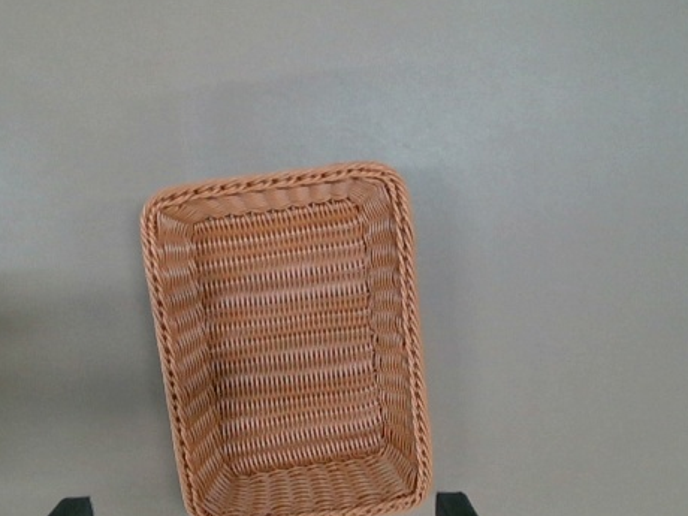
The depth at the basket at [284, 346] is 587 millimeters.
From the viewpoint of this photo, the spot at pixel [114, 6] is 549 millimeters away.
The depth of the spot at pixel [394, 482] is 573 millimeters.
